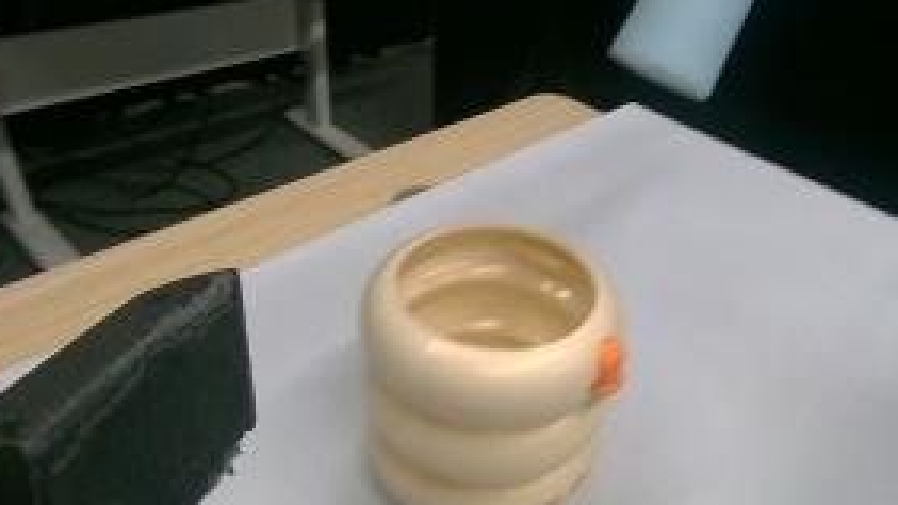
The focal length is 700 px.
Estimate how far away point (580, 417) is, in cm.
26.4
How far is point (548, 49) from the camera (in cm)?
146.1
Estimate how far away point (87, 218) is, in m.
1.527
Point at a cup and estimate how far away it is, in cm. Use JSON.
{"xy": [490, 378], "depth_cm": 23.5}
